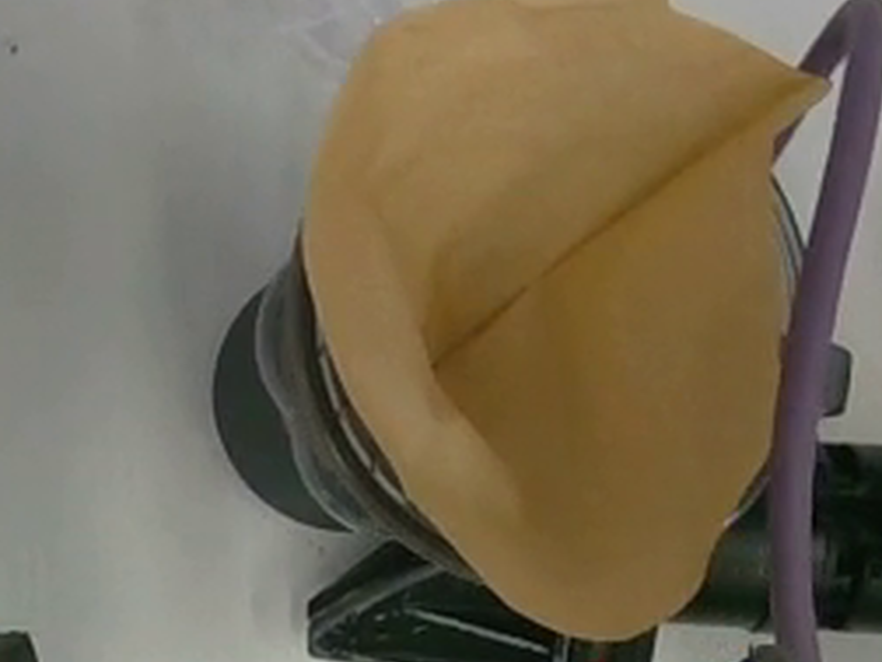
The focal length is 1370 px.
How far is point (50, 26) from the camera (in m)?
0.44
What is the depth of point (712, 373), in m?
0.24
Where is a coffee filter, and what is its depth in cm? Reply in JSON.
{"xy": [558, 309], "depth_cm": 28.0}
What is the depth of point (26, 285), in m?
0.44
